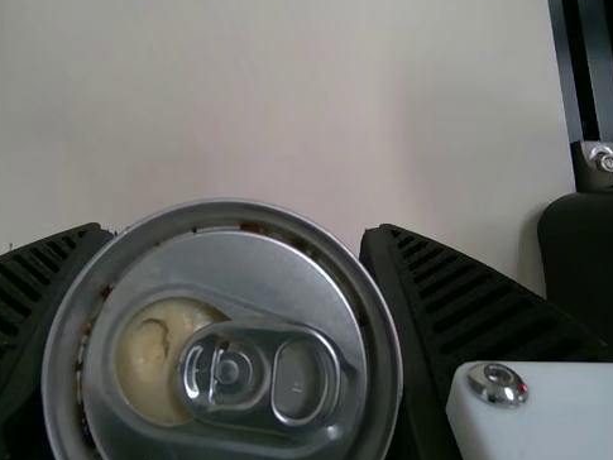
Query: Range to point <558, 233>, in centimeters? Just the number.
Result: 23.2
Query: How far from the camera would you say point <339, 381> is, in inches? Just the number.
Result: 3.4
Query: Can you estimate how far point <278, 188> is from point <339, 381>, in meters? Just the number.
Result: 0.158
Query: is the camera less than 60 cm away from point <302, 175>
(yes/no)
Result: Yes.
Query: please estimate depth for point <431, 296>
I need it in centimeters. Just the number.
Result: 9.9
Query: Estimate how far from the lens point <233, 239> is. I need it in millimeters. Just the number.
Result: 93
